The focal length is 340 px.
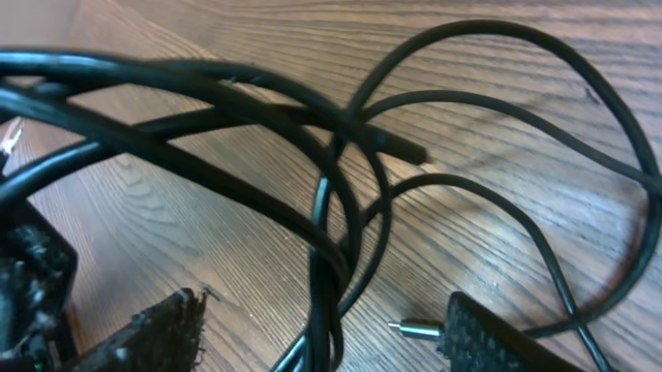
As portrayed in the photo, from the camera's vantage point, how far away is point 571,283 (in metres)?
0.15

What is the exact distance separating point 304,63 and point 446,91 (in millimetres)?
126

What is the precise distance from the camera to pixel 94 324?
370 mm

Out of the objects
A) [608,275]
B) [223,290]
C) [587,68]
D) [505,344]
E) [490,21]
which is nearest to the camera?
[505,344]

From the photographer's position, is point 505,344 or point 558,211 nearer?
point 505,344

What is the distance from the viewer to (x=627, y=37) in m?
0.16

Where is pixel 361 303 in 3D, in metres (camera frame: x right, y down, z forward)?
(0.021, 0.073, 0.206)

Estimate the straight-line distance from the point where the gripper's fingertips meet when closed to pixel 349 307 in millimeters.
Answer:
122

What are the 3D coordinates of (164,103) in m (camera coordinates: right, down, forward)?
(-0.188, -0.093, 0.385)

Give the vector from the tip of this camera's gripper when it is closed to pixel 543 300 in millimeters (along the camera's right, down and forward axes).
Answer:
(102, 20, 63)

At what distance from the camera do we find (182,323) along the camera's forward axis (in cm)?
7.9

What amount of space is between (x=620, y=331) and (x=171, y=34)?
1.592 feet

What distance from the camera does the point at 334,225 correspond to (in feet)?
0.75

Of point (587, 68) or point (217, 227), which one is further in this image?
point (217, 227)

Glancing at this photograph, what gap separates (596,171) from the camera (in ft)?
0.51

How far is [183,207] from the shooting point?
0.32m

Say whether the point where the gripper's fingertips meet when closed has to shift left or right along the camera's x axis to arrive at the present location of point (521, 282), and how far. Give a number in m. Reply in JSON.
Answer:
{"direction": "right", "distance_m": 0.095}

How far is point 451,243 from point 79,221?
478 millimetres

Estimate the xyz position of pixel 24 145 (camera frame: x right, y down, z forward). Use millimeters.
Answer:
(-585, -75, 640)

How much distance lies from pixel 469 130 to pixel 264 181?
15.7 centimetres

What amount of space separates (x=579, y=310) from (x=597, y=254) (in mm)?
26

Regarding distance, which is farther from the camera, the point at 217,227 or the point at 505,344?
the point at 217,227

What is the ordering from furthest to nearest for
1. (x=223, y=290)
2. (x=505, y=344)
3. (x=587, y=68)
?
(x=223, y=290), (x=587, y=68), (x=505, y=344)

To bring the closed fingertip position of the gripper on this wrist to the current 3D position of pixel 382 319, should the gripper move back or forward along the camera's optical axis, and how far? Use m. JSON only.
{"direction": "forward", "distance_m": 0.102}

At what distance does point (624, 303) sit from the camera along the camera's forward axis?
142 millimetres

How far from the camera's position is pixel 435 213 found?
193 mm

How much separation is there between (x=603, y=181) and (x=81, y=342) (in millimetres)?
499
